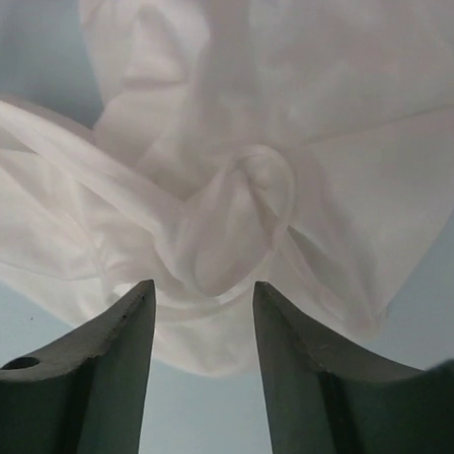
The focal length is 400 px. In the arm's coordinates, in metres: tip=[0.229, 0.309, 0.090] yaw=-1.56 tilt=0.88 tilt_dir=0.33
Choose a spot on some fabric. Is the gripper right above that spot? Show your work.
Fabric: at (294, 144)
Where the gripper would land: (241, 272)
Offset right in the image: about 0.025 m
Offset up in the image: about 0.062 m
Image right, in the arm's axes = (cos(yaw), sin(yaw)) = (cos(-1.56), sin(-1.56)) = (0.011, -1.000)
Image up, in the arm's axes = (-sin(yaw), cos(yaw)) = (1.000, 0.011)
Move = offset right * image right + offset up * image up = 0.025 * (0.011, -1.000) + 0.062 * (1.000, 0.011) = (0.062, -0.024) m
New position = tip + move = (0.229, 0.309) + (0.062, -0.024) = (0.291, 0.285) m
Distance to move = sqrt(0.062^2 + (-0.024)^2) = 0.066 m
Lined up (within 0.02 m)? 0.066 >= 0.02, so no
